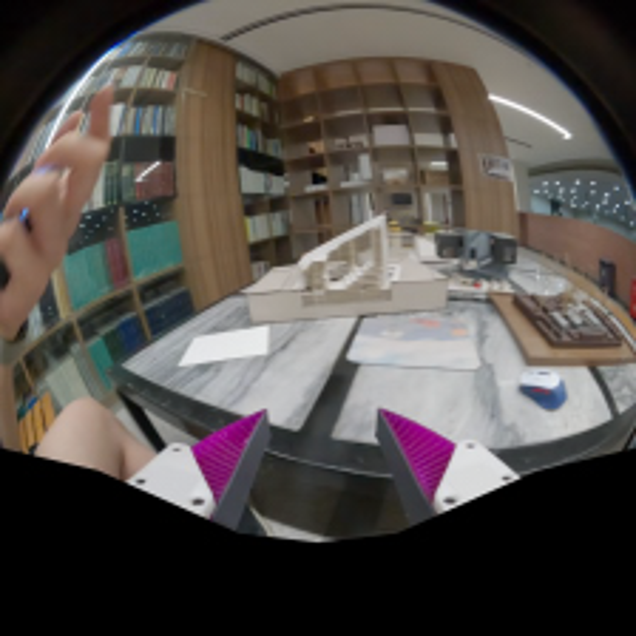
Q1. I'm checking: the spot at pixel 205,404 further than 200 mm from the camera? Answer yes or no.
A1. Yes.

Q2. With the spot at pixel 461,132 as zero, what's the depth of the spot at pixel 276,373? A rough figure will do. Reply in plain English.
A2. Looks like -1414 mm.

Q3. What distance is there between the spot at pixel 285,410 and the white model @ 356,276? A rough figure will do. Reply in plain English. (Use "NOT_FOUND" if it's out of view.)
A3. About 401 mm.

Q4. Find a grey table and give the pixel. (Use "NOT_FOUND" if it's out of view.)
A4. 299,384

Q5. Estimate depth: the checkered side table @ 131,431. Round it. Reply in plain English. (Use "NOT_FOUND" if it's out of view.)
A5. NOT_FOUND

